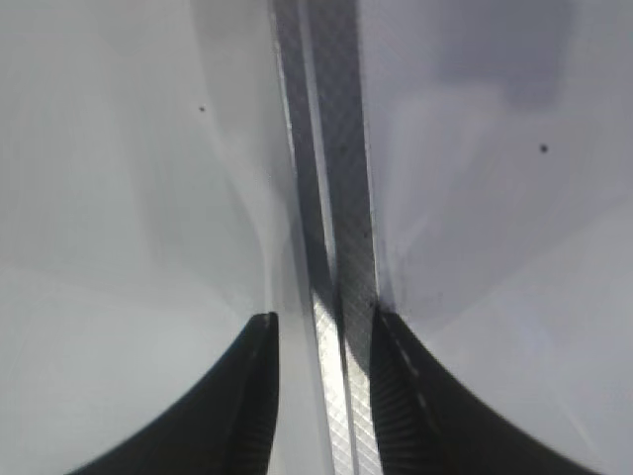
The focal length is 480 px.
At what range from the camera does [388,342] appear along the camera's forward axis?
3.96 inches

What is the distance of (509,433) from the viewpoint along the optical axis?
2.75 inches

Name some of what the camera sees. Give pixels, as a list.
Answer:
- grey frame strip [331, 198]

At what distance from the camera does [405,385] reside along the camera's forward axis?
86 millimetres

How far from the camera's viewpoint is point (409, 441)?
0.267 feet

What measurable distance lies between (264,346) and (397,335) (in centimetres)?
2.8

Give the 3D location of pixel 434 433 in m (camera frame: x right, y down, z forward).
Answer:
(0.017, 0.031, 0.071)

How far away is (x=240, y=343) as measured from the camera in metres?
0.098

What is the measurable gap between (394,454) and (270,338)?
33 mm

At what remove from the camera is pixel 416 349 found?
97mm

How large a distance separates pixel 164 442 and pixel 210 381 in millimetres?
18

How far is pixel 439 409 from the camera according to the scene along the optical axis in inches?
3.04

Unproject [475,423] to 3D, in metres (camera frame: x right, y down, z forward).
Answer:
(0.024, 0.030, 0.074)

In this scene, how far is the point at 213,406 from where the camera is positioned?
78 mm
